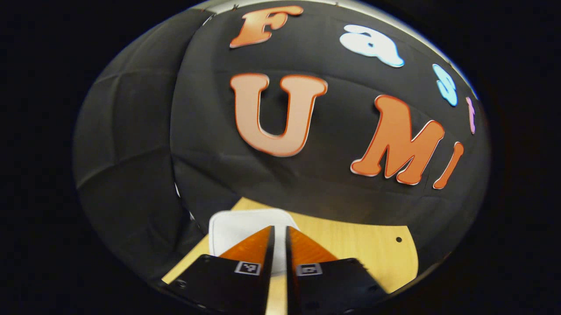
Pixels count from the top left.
Is the point at [325, 57] more than 7 cm from where the picture was taken? Answer yes or no.
Yes.
